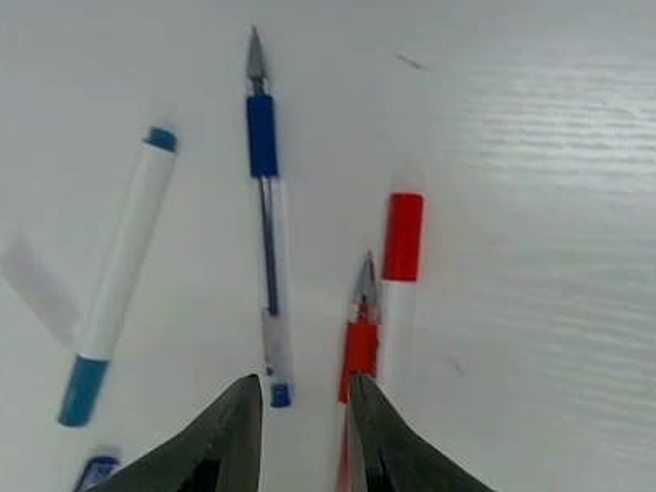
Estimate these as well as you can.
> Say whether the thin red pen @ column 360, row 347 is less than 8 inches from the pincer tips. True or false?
True.
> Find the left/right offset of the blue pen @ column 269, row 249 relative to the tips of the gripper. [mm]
Roughly 15 millimetres to the left for the blue pen @ column 269, row 249.
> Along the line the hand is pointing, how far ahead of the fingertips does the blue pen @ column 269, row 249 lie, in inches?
The blue pen @ column 269, row 249: 3.5 inches.
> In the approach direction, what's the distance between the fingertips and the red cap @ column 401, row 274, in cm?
I'd say 7.4 centimetres.
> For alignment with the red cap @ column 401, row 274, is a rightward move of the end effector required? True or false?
True.
